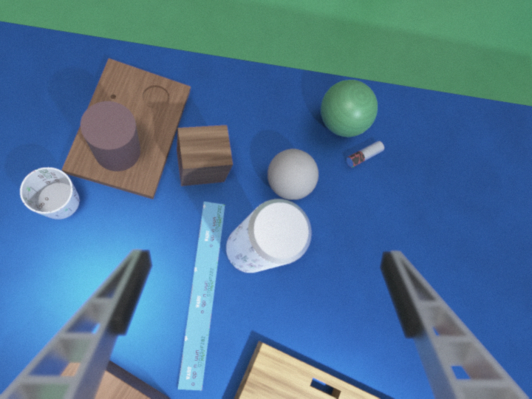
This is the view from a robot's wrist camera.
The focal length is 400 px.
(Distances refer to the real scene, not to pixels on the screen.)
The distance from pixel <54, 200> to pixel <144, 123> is 12.2 centimetres.
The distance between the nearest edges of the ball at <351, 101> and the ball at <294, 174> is 4.9 centimetres.
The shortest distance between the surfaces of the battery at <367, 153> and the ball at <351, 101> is 2.1 centimetres.
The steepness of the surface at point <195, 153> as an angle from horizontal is 0°.
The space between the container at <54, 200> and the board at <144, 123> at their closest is 0.9 centimetres.
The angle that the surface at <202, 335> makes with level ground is 0°.
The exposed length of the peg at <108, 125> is 6.6 centimetres.
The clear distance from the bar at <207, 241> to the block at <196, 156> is 2.1 centimetres.
